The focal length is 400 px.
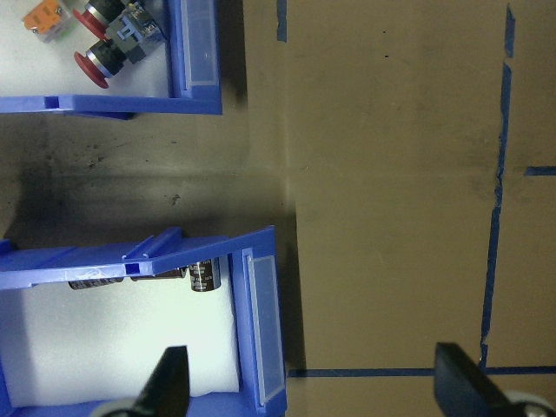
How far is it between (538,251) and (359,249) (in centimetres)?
20.1

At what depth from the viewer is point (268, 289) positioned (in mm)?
394

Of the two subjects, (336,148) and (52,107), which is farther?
(336,148)

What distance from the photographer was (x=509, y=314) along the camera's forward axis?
0.460 meters

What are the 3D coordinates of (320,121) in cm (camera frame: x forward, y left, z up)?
(42.2, -4.1, 9.1)

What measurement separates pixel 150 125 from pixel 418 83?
0.282 meters

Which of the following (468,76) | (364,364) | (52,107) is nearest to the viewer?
(52,107)

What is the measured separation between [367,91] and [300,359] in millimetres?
308

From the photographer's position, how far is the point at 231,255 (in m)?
0.416

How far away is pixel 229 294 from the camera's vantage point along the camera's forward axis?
1.408 feet

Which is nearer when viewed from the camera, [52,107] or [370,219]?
[52,107]

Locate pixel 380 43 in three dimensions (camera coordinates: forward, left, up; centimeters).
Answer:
(41.0, -10.1, 16.7)

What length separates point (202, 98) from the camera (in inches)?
14.01

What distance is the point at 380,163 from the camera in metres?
0.430

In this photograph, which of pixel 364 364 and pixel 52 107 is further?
pixel 364 364

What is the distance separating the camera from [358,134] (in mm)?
425

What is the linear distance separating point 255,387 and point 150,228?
200 millimetres

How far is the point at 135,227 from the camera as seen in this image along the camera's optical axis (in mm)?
439

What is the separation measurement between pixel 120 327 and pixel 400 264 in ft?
1.026

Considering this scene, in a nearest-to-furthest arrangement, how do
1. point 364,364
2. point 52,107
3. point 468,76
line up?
point 52,107
point 468,76
point 364,364

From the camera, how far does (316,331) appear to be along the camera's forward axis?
0.461m

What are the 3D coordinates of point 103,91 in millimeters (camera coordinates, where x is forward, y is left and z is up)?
(396, 176, 115)

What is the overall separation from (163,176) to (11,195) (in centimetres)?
16.7
